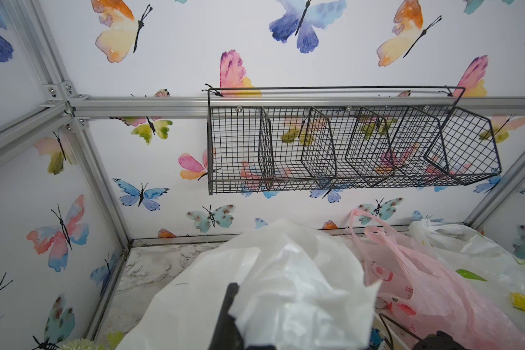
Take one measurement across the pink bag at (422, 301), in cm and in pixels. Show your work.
Real size ≈ 13.7 cm
Opposite edges: (405, 325), (447, 269)
Apparent size = √((447 - 405)² + (325 - 269)²) = 70 px
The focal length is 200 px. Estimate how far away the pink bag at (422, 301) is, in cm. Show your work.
Distance from the camera = focal length × real size / apparent size = 200 × 13.7 / 70 = 39.1 cm
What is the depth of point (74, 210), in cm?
48.0
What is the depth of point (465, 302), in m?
0.371
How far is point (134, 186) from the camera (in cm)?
53.9
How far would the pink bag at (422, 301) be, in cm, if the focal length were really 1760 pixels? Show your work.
Distance from the camera = focal length × real size / apparent size = 1760 × 13.7 / 70 = 344.5 cm
